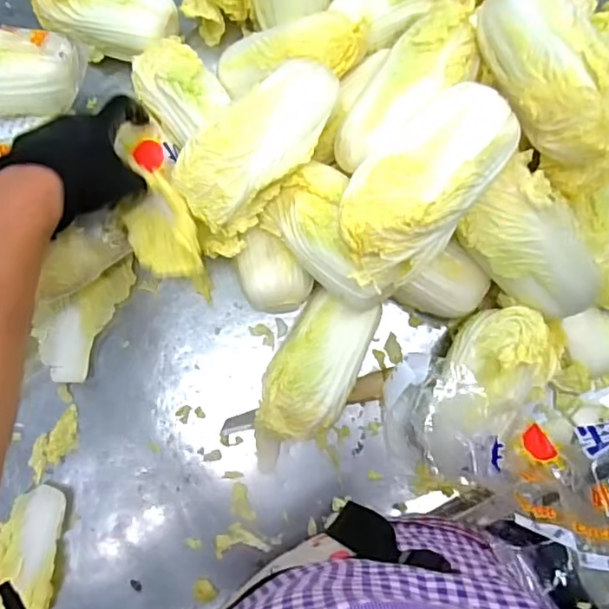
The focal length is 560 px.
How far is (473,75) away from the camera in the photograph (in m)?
0.46

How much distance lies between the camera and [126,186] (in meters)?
0.42

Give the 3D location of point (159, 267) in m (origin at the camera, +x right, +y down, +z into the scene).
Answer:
(-0.125, -0.032, 0.466)

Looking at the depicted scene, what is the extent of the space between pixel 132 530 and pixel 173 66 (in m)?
0.44

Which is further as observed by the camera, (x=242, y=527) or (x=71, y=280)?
(x=242, y=527)

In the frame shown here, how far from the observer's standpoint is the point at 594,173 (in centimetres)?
46.6

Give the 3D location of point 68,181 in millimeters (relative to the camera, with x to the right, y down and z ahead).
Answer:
(-174, -90, 393)

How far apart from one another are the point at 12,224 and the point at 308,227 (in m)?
0.22

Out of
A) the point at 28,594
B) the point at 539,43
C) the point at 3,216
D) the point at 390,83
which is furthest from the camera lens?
the point at 28,594

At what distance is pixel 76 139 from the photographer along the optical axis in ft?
1.33

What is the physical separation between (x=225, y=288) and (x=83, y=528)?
268mm

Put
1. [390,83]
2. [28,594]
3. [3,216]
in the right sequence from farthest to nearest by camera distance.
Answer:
[28,594]
[390,83]
[3,216]

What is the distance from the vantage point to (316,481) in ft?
1.74

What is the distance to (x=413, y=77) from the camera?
44.6 centimetres

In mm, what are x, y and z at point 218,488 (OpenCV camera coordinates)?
(-83, 175, 528)

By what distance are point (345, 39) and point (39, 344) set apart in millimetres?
402

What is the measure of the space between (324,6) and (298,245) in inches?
9.84

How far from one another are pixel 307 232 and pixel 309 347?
0.10m

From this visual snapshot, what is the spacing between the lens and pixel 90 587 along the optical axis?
514 mm

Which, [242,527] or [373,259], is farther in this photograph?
[242,527]

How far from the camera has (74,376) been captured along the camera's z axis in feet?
1.74

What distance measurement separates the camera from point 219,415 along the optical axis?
0.54 m

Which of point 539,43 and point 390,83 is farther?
point 390,83
